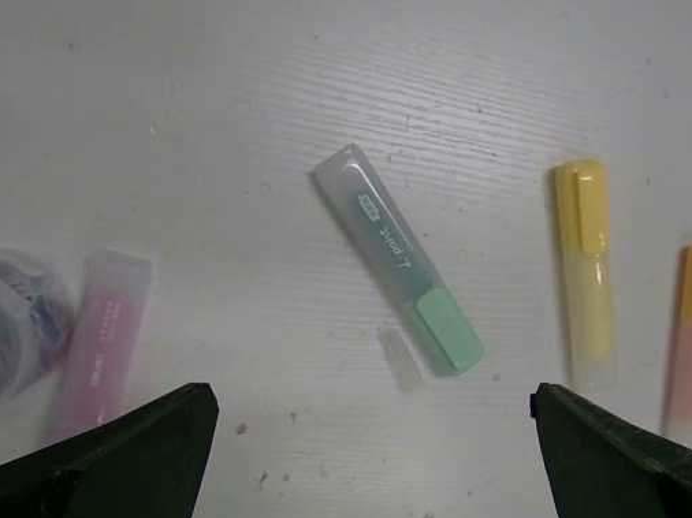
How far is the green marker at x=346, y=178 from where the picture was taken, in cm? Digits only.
23.4
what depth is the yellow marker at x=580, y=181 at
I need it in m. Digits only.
0.254
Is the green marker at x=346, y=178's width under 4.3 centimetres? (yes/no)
Yes.
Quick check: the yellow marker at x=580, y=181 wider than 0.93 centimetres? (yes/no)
Yes.
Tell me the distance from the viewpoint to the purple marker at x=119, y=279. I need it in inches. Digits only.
8.7
